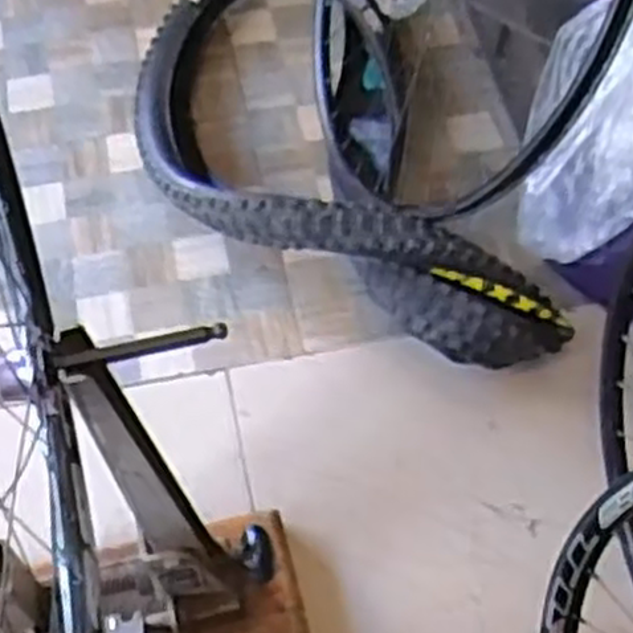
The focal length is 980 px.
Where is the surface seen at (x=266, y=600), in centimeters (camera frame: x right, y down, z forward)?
(-5.0, 28.8, 98.3)

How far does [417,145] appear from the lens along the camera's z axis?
134.7 cm

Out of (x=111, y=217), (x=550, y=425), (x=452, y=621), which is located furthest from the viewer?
(x=111, y=217)

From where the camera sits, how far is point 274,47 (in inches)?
57.38

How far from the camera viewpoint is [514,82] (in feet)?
4.68

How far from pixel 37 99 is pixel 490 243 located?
0.66 metres

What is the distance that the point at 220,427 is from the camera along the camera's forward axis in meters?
1.15

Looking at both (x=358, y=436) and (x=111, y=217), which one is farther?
(x=111, y=217)

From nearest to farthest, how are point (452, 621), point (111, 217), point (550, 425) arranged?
point (452, 621) < point (550, 425) < point (111, 217)

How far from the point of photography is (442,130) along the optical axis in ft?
4.44

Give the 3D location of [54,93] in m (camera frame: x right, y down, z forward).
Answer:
(-0.373, -0.318, 1.406)

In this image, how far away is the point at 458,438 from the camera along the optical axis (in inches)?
45.05

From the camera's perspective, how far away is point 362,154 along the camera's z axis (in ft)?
4.26

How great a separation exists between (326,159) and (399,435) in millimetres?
403

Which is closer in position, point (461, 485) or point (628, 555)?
point (628, 555)

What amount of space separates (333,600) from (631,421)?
415mm

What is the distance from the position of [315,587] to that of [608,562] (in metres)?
0.30

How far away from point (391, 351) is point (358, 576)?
28.4 centimetres

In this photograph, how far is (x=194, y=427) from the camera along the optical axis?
3.813ft

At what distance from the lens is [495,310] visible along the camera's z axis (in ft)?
3.61

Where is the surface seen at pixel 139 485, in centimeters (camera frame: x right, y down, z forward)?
(-14.3, 13.7, 78.7)

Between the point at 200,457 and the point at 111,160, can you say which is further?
the point at 111,160

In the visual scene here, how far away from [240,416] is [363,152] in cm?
39.0
